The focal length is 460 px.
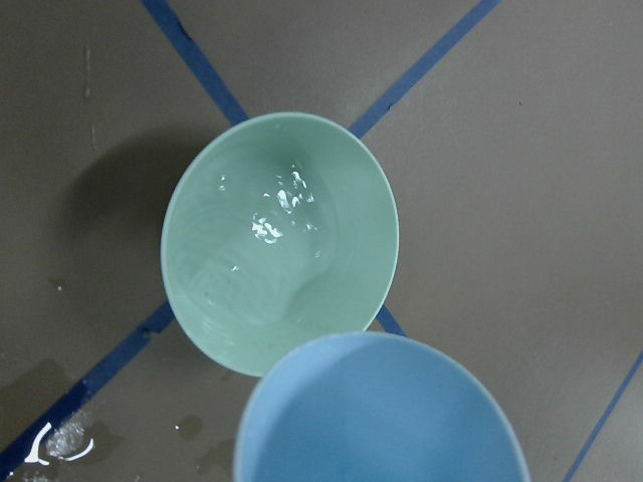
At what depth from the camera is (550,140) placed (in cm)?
36.6

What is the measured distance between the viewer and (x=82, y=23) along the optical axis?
20.0cm

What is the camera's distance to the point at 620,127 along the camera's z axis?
41.1 centimetres

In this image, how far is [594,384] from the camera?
1.446ft

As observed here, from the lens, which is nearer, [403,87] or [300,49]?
[300,49]

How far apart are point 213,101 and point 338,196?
8.1cm

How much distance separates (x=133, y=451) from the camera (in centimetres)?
23.1

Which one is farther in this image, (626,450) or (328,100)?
(626,450)

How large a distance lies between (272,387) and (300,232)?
4.17 inches

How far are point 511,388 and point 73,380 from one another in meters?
0.321

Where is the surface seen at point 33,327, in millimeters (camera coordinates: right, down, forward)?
(-127, 39, 204)

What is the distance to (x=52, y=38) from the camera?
195 mm

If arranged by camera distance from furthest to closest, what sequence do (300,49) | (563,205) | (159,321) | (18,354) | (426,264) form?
(563,205) > (426,264) > (300,49) > (159,321) > (18,354)

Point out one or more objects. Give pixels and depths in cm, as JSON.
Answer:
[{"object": "bowl", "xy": [202, 300], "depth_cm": 23.3}]

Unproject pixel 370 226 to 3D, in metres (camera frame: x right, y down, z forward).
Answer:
(0.026, -0.007, 0.251)

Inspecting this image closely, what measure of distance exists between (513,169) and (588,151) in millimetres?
94

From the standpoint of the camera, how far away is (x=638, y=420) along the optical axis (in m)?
0.493

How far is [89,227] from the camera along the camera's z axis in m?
0.211
